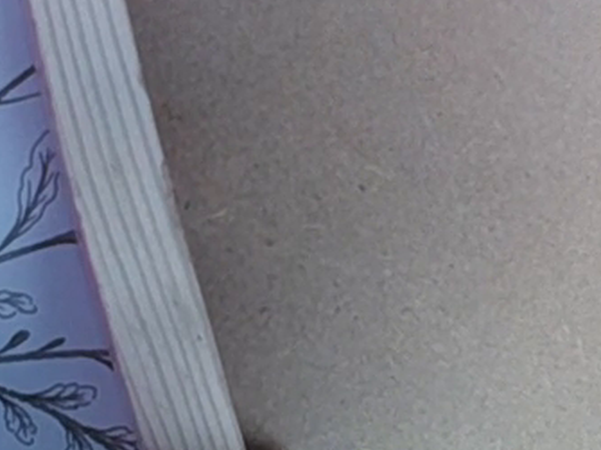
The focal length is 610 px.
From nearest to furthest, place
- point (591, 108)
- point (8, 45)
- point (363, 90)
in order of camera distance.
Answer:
point (8, 45)
point (363, 90)
point (591, 108)

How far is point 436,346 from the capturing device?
118 millimetres

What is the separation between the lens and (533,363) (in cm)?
12.7

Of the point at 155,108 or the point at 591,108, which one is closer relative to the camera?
the point at 155,108

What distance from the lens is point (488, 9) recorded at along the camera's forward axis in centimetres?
12.6

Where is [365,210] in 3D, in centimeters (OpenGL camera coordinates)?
(1.2, 0.3, -11.4)

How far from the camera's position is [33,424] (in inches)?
3.65

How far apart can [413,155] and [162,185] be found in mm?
51

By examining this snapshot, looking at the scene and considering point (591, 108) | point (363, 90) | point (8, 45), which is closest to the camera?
point (8, 45)

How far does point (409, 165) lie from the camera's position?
0.117 m

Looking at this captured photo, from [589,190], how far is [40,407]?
0.125m

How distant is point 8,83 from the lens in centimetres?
9.4

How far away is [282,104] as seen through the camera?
0.356 feet

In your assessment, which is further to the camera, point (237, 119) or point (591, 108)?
point (591, 108)

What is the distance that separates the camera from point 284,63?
4.30 inches

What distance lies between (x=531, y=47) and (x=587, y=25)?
23 millimetres

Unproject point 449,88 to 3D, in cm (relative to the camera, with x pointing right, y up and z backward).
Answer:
(3.1, 2.8, -12.1)

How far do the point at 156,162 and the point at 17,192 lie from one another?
0.026 metres

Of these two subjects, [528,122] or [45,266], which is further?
[528,122]

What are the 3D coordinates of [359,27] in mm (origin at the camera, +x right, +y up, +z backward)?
(12, 38, -115)

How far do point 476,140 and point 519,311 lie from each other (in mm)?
37

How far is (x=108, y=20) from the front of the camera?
0.291 ft
